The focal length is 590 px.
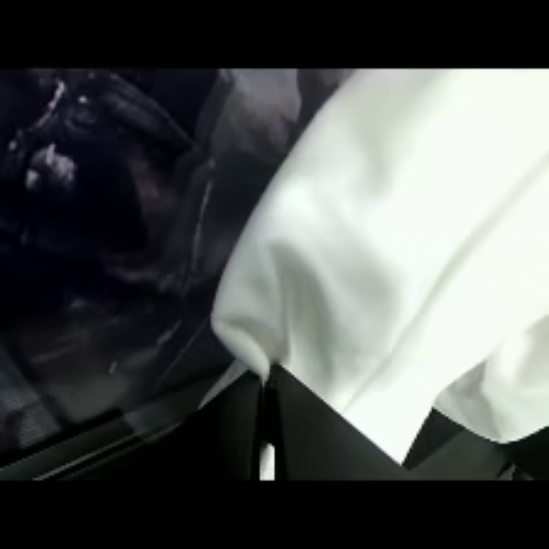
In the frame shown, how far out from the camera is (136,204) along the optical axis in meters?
0.15

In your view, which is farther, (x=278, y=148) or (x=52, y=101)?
(x=278, y=148)

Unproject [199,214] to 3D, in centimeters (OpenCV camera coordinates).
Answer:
(-1.6, -2.0, 16.7)

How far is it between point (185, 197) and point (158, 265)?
0.83 inches

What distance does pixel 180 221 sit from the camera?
0.537ft

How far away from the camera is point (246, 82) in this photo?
6.18 inches

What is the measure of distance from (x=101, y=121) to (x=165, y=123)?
0.69 inches

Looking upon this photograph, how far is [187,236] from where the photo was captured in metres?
0.17

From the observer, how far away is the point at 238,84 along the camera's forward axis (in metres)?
0.16

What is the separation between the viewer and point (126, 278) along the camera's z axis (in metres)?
0.16

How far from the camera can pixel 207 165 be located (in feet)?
0.53

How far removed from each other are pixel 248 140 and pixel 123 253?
4.7 centimetres

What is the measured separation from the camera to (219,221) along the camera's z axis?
17.3cm

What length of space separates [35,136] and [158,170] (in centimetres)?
3.3

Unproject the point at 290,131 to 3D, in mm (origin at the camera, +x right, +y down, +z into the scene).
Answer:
(10, -46, 175)

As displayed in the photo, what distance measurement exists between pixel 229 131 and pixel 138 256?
0.04 meters

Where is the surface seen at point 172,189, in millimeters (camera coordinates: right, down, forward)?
(-23, -25, 157)

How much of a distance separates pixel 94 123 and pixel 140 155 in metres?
0.01

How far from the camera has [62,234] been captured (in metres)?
0.14
